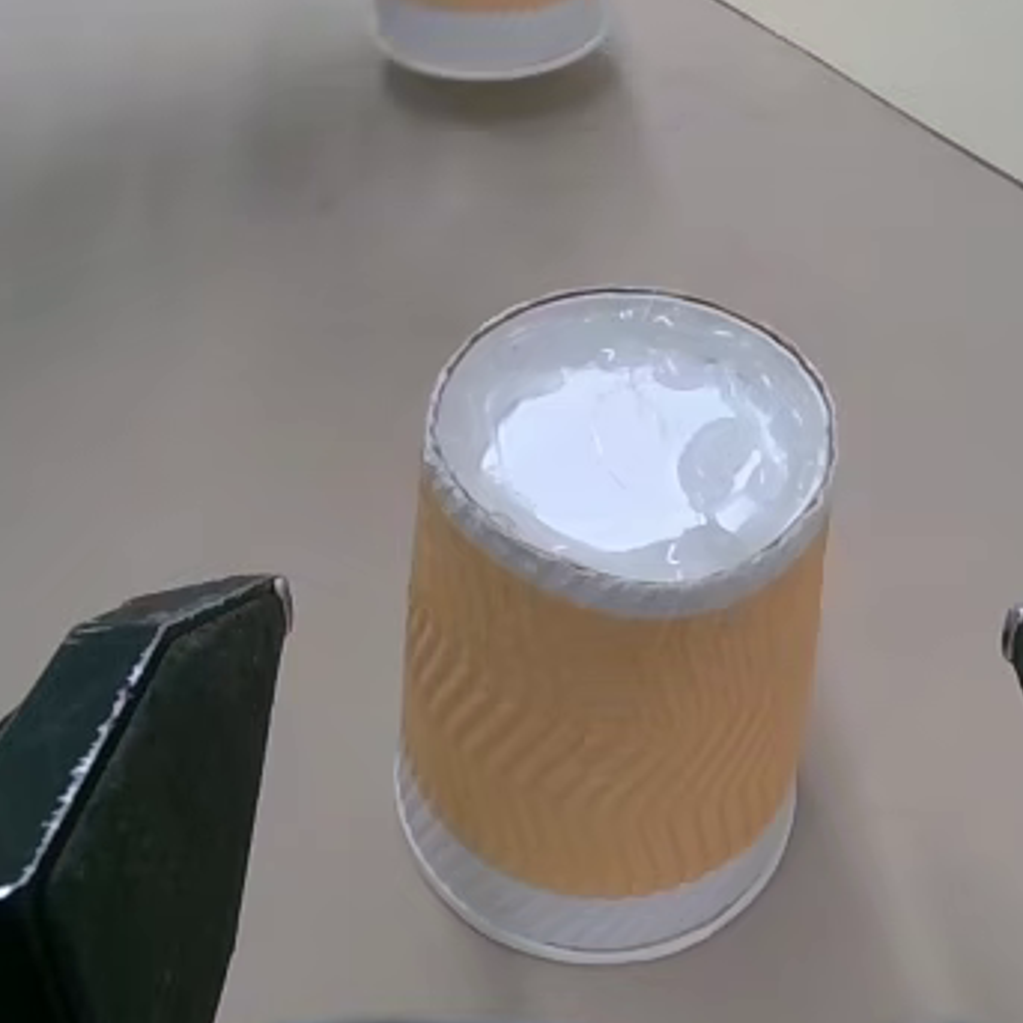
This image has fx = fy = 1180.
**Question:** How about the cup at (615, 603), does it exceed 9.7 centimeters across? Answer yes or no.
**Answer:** No

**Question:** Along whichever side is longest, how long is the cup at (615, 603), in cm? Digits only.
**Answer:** 10.7

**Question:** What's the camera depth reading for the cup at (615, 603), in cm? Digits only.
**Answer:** 14.3

